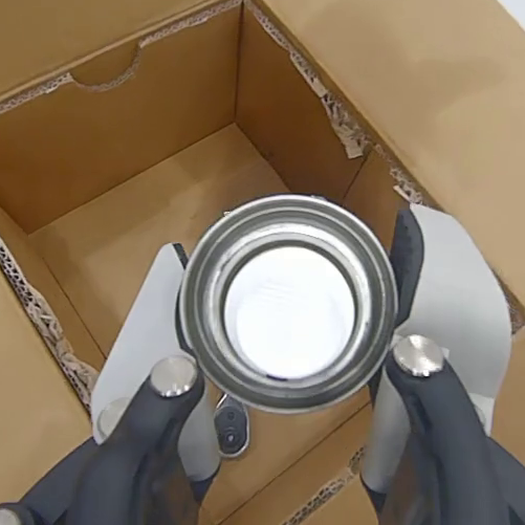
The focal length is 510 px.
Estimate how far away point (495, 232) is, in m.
0.303
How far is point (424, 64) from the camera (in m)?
0.328
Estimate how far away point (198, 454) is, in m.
0.088
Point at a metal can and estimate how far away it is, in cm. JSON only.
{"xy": [286, 304], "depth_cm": 9.0}
